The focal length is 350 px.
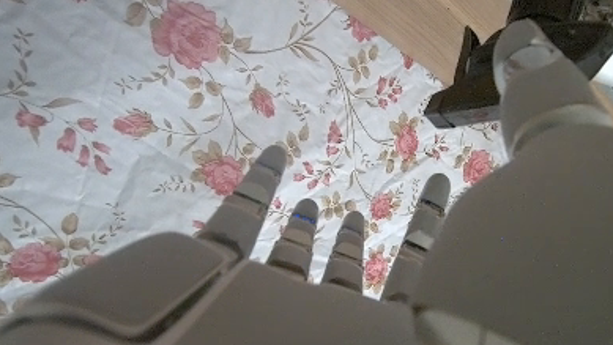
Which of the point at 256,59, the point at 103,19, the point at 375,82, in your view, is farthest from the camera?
the point at 375,82

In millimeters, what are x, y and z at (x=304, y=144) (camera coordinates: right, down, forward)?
(3, -41, 594)

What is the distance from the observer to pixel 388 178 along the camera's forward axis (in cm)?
65.0

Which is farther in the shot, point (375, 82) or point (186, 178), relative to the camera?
point (375, 82)

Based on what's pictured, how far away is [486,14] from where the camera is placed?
427 millimetres

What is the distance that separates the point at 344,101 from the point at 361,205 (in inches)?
6.88

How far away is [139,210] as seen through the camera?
1.732 ft

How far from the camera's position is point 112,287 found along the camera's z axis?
65mm

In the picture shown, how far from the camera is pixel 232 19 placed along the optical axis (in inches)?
21.06

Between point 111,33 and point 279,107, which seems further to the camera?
point 279,107

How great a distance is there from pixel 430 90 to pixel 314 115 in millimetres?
240

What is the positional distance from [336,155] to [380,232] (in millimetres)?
167

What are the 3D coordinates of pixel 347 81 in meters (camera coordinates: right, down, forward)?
(0.074, -0.141, 0.603)

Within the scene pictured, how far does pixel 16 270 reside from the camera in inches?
19.43

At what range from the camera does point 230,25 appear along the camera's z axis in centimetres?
53.6

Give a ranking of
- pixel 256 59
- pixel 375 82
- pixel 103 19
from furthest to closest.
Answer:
pixel 375 82 > pixel 256 59 > pixel 103 19

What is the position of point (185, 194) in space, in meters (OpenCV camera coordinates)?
(-0.165, 0.032, 0.543)

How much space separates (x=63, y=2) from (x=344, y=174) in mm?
407

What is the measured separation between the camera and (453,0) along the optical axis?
0.43 m

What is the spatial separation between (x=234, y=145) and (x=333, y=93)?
0.18m

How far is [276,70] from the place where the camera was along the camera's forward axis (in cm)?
56.6

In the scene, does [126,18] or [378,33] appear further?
[378,33]

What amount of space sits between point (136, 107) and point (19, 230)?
188mm
